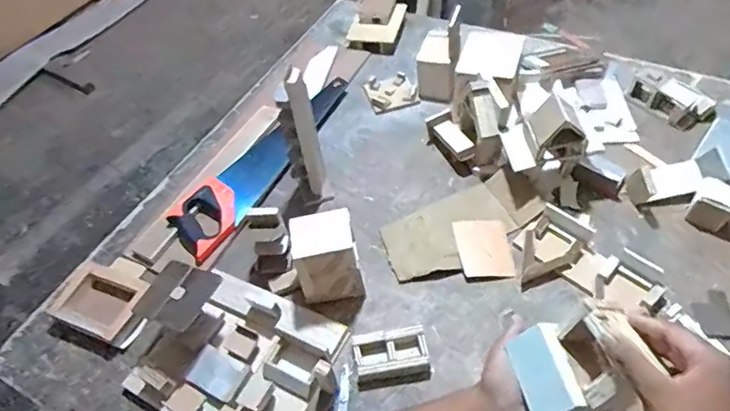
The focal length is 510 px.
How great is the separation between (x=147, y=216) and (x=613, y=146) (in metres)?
0.95

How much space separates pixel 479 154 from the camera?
1.01 meters

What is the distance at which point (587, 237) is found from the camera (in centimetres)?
88.3

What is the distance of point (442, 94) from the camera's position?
3.825ft

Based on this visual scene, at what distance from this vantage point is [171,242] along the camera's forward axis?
0.99 meters

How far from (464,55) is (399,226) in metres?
0.40

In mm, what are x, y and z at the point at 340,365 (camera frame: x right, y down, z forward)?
(-38, 245, 788)

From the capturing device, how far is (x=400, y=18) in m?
1.37

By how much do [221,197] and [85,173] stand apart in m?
1.75

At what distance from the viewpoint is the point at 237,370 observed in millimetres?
786

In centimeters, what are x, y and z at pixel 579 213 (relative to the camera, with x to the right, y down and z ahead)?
(39.3, 1.5, 94.2)

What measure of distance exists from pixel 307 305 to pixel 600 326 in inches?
20.98

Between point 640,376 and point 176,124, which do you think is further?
point 176,124

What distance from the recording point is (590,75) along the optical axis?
116.5 cm

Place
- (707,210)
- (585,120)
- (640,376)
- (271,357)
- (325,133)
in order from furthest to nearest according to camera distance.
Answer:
(325,133) > (585,120) > (707,210) > (271,357) > (640,376)

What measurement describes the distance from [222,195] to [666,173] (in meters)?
0.84

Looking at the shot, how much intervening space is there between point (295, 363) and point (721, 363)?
571 millimetres

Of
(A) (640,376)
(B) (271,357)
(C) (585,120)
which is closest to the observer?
(A) (640,376)

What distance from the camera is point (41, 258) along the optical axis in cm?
219.3

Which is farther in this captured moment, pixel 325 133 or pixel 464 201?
pixel 325 133

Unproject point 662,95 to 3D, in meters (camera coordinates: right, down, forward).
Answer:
(0.633, -0.234, 1.093)

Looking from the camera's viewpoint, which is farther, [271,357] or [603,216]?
[603,216]

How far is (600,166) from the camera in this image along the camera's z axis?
0.99 m
